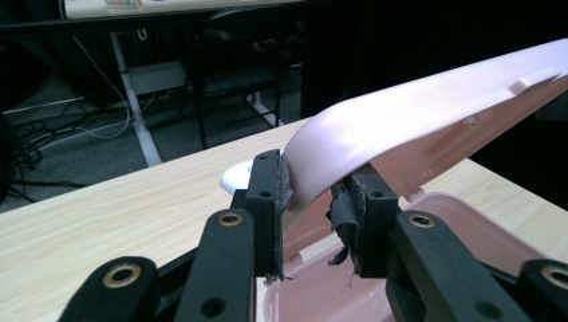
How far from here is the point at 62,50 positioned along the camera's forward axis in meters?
1.511

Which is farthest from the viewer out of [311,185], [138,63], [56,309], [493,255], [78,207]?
[138,63]

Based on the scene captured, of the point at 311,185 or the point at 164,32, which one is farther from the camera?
the point at 164,32

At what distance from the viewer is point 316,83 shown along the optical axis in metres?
1.537

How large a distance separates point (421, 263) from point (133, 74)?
1684 millimetres

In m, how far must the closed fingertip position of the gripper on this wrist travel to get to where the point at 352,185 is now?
0.029

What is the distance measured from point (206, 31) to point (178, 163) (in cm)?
72.5

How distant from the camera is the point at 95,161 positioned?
1474 millimetres

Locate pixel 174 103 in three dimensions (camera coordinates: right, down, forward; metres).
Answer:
(-0.753, -0.394, 2.000)

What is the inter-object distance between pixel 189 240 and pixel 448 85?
14.18 inches

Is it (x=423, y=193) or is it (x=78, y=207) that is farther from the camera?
(x=78, y=207)

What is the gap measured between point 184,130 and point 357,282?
1602mm

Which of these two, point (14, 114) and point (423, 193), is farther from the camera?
point (14, 114)

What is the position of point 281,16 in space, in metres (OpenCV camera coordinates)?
(-0.009, -0.595, 1.195)

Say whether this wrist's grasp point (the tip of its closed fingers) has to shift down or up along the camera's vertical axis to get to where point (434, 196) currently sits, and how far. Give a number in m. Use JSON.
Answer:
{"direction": "down", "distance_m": 0.027}

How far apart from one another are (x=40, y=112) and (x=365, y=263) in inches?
89.61

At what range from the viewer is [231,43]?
1.194 meters

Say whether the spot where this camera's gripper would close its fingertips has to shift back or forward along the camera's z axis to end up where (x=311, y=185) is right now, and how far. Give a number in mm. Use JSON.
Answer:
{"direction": "back", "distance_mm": 19}

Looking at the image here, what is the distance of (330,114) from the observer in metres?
0.098

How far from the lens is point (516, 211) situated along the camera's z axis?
0.441 metres

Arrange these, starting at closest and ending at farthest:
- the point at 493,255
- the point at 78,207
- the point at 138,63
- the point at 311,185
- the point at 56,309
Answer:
1. the point at 311,185
2. the point at 493,255
3. the point at 56,309
4. the point at 78,207
5. the point at 138,63

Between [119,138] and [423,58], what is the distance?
1.582 m

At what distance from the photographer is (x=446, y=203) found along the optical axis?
28.6 centimetres

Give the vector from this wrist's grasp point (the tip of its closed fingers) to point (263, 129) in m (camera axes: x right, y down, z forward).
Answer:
(-0.137, -0.202, 1.671)

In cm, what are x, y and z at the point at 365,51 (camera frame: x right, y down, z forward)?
(36.2, -49.0, 129.7)

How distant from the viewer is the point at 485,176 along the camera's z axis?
506 millimetres

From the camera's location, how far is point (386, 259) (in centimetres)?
7.8
